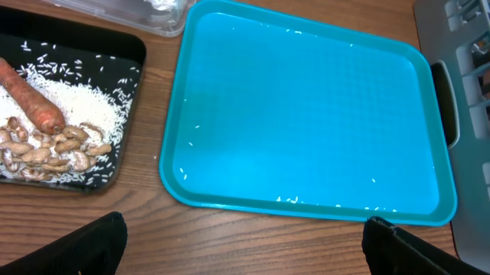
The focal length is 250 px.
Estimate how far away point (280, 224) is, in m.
0.304
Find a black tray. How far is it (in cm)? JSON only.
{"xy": [82, 41], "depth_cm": 30.1}
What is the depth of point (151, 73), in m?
0.328
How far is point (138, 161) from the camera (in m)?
0.290
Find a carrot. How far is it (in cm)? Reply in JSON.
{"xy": [43, 113], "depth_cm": 25.2}
